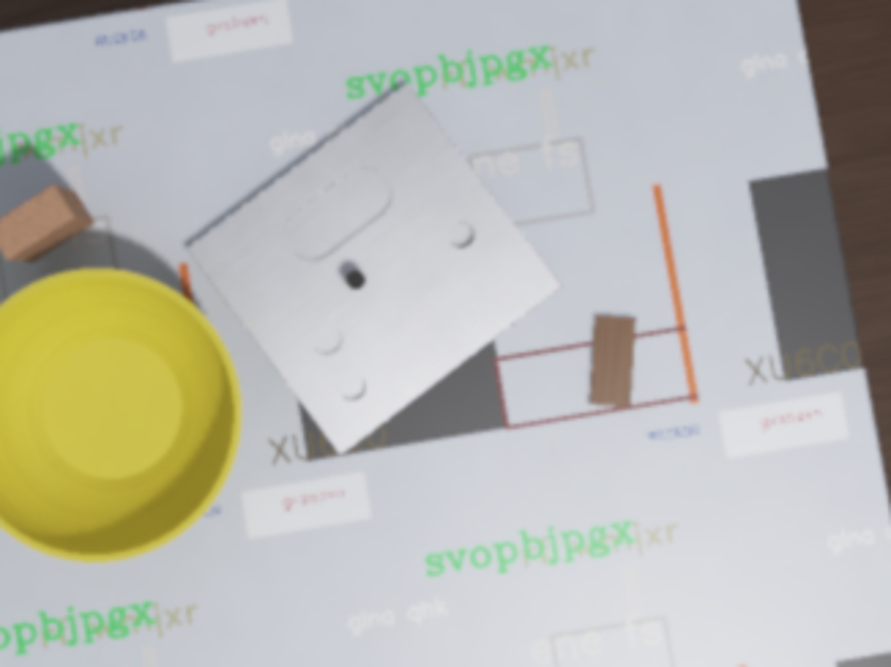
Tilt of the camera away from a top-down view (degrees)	3
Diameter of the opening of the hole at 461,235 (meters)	0.018
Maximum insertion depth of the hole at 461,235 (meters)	0.007
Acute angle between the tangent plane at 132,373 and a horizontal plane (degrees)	0
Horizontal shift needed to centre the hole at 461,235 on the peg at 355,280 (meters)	0.078
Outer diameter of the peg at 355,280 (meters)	0.014
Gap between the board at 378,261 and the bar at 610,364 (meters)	0.030
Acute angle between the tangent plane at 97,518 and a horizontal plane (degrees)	49
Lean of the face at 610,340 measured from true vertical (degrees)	90
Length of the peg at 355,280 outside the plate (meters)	0.016
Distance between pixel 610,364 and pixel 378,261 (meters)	0.173
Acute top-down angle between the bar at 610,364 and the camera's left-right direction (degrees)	86
